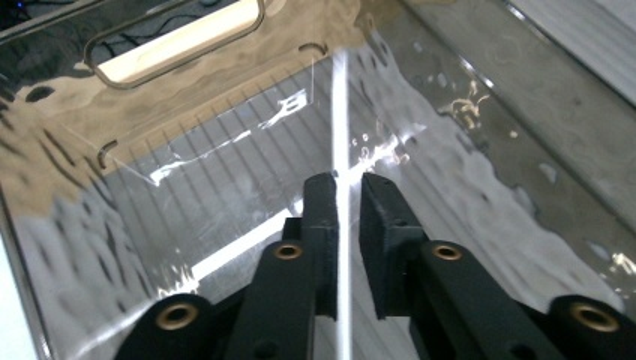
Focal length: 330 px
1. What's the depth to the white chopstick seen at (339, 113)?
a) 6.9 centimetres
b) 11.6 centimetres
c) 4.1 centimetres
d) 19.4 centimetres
d)
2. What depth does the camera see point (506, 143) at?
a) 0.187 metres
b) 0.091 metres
a)
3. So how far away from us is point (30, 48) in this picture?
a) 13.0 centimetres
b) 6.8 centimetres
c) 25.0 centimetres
a)
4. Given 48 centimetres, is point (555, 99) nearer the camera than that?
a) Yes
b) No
a)
